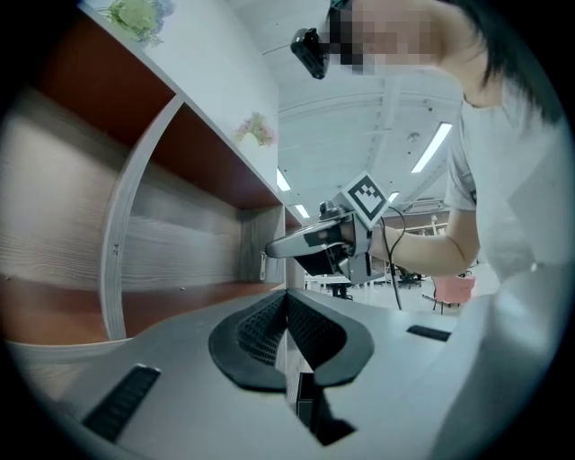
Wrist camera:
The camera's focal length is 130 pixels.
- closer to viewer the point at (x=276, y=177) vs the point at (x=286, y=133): the point at (x=276, y=177)
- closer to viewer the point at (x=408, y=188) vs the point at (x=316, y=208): the point at (x=408, y=188)
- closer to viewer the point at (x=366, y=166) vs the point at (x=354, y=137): the point at (x=354, y=137)
